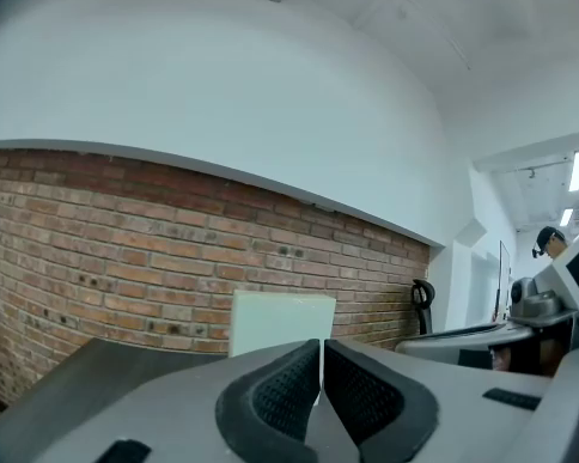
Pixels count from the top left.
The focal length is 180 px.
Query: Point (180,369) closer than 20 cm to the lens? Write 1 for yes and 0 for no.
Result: 0
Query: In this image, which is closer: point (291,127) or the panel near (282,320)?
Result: Should be the panel near (282,320).
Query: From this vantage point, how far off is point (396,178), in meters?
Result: I'd say 0.870 m.
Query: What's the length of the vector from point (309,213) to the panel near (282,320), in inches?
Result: Around 21.6 in.
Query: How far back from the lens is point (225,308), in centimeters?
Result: It's 64.7 cm away.
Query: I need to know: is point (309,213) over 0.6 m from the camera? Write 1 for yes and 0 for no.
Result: 1
